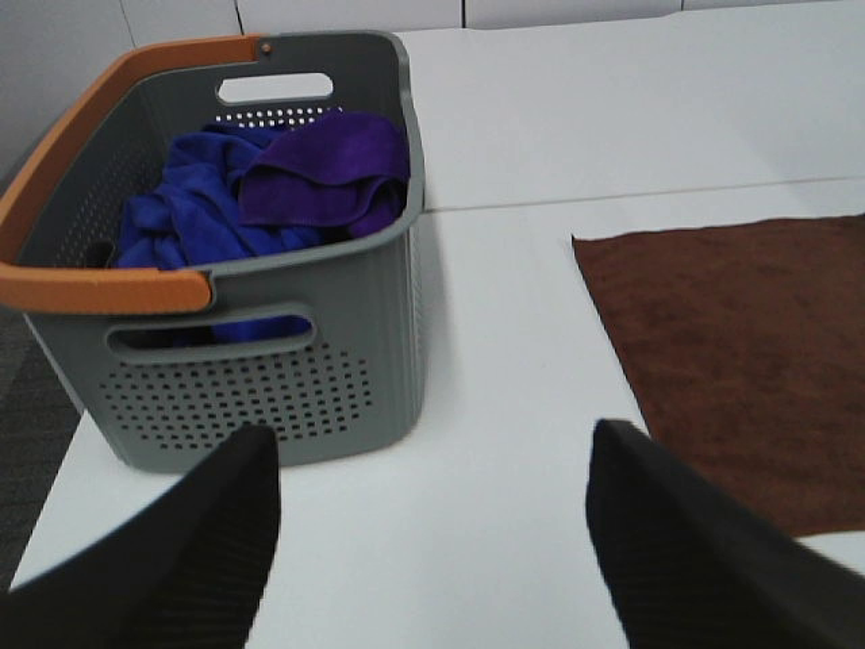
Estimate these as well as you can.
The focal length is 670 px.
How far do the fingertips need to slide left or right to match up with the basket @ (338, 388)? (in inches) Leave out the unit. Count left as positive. 2.2
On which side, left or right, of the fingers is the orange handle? left
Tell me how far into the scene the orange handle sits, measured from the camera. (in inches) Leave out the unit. 14.6
